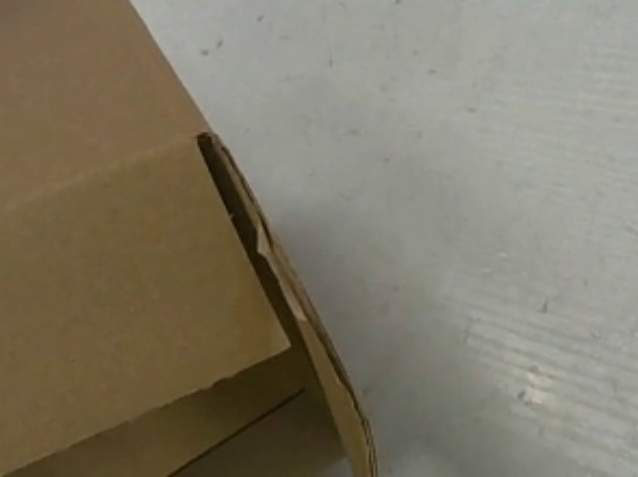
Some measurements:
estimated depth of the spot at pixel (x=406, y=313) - 25.3 cm.
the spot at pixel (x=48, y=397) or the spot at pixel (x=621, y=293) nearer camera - The spot at pixel (x=48, y=397).
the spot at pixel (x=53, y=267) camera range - 13.5 cm.
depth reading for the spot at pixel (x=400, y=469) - 23.6 cm.
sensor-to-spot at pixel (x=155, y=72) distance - 16.1 cm.
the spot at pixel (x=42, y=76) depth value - 17.0 cm.
